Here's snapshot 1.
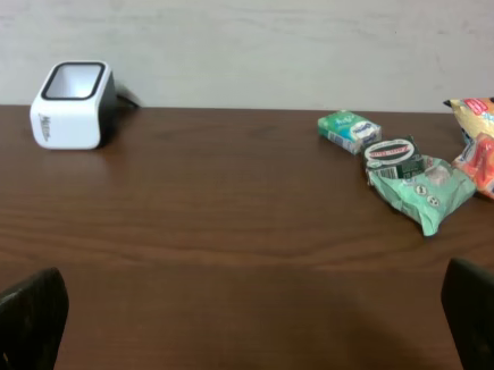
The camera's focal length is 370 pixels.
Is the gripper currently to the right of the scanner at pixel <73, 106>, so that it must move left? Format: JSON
{"answer": true}
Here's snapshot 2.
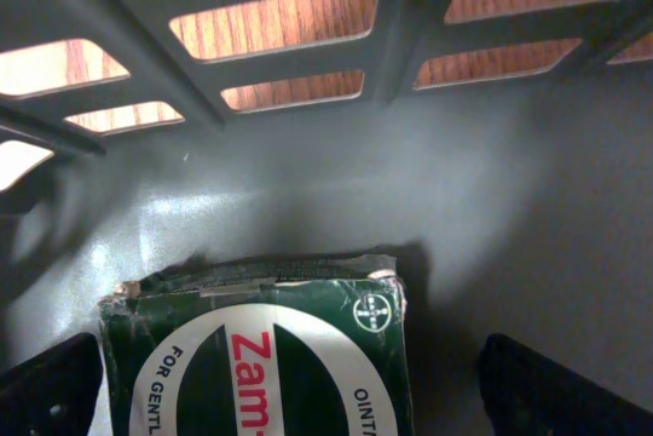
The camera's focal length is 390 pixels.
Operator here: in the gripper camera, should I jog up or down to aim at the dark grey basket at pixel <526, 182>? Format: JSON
{"answer": "up"}
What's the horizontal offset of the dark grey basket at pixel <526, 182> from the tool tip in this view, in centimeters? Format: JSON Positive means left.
{"left_cm": -5.8}
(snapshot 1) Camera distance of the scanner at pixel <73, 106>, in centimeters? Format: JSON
{"answer_cm": 45.7}
